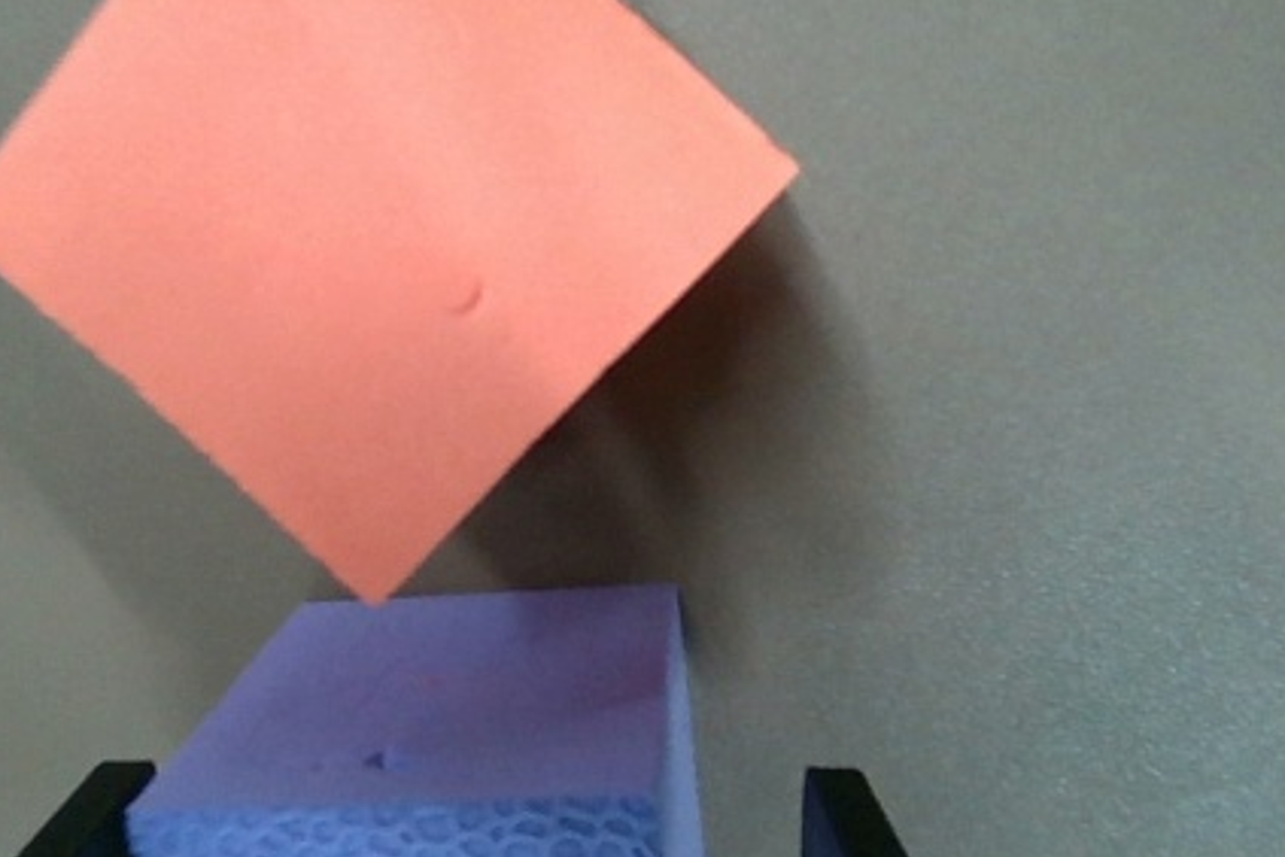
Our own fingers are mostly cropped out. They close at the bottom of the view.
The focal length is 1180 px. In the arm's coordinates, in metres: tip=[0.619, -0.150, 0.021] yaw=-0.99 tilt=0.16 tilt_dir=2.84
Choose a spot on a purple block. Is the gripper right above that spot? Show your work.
Purple block: at (417, 852)
Going straight down, the gripper lands at: (479, 841)
Gap right in the image ≈ 0.000 m
Gap up in the image ≈ 0.019 m
Image right, in the arm's axes = (cos(yaw), sin(yaw)) = (cos(-0.99), sin(-0.99)) = (0.549, -0.836)
Image up, in the arm's axes = (-sin(yaw), cos(yaw)) = (0.836, 0.549)
Move = gap right · image right + gap up · image up = 0.000 · (0.549, -0.836) + 0.019 · (0.836, 0.549) = (0.016, 0.010) m
Target = tip + move = (0.619, -0.150) + (0.016, 0.010) = (0.635, -0.140) m
Length of the move = √(0.016² + 0.010²) = 0.019 m
Lined up (within 0.02 m)? 0.019 < 0.02, so yes
